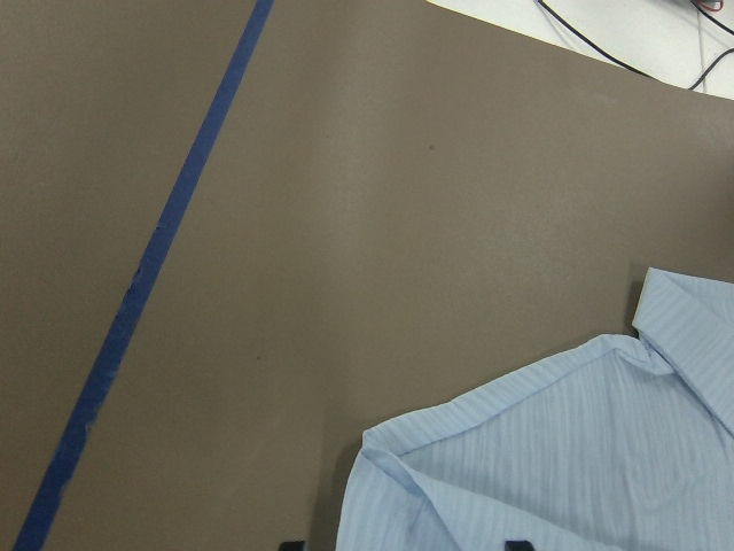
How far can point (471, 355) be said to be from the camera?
0.875 feet

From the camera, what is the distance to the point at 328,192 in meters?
0.29

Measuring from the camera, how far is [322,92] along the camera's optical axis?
31.2 centimetres

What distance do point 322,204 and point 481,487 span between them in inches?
6.26

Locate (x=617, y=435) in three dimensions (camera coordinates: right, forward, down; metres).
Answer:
(0.124, 0.265, 0.078)

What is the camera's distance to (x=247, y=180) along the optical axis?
11.00 inches

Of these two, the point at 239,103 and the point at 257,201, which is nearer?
the point at 257,201

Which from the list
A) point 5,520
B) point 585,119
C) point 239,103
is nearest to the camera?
point 5,520

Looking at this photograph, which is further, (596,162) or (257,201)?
(596,162)

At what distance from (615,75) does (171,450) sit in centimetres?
36.2

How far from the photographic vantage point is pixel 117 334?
23.7cm

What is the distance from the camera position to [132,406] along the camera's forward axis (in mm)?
226

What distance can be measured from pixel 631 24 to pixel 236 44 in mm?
453

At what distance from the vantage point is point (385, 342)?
10.24 inches

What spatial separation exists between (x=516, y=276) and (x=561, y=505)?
11.5 centimetres

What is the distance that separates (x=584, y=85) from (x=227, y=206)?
25.1cm

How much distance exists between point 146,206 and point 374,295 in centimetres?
12.1

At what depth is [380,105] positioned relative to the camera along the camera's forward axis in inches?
12.47

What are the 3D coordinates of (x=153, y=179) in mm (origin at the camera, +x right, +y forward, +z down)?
(-108, 269, -50)

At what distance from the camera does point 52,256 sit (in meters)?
0.24

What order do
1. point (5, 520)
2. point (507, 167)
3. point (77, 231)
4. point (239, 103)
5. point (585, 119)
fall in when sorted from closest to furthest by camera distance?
point (5, 520) → point (77, 231) → point (239, 103) → point (507, 167) → point (585, 119)

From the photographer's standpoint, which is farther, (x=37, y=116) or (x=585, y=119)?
(x=585, y=119)

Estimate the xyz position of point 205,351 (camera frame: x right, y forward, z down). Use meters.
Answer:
(-0.073, 0.241, 0.033)
